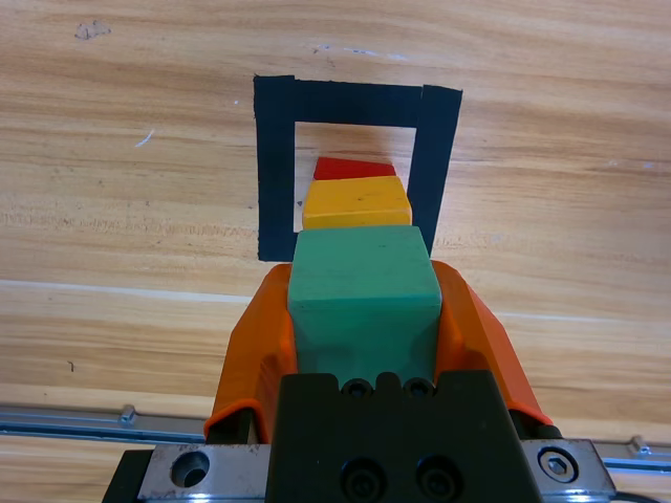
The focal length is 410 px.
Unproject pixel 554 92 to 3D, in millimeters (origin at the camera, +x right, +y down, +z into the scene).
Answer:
(108, -80, 201)

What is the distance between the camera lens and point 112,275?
10.09 inches

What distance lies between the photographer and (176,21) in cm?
19.0

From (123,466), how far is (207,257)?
0.182 meters

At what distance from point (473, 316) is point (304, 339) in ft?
0.152

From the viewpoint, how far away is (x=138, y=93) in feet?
0.676

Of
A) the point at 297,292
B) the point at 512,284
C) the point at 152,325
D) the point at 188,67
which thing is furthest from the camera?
the point at 152,325

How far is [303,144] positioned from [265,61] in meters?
0.043

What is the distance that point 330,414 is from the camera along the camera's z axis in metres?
0.073

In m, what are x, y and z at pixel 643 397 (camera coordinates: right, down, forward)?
(0.223, 0.104, 0.295)

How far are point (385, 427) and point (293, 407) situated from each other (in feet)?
0.055

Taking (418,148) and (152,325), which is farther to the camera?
(152,325)

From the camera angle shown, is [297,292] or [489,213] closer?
[297,292]

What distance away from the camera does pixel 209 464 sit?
0.076 metres

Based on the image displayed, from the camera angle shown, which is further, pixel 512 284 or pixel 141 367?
pixel 141 367

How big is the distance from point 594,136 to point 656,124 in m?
0.030

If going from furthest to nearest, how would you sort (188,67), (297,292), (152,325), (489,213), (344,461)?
(152,325) > (489,213) > (188,67) > (297,292) > (344,461)

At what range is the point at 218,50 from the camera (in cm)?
19.6

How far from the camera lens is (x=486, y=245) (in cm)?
24.1

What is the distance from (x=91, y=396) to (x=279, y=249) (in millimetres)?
196

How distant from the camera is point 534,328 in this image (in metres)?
0.268

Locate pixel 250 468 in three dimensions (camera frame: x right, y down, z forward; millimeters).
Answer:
(-15, 38, 73)

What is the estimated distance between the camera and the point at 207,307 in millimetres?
266
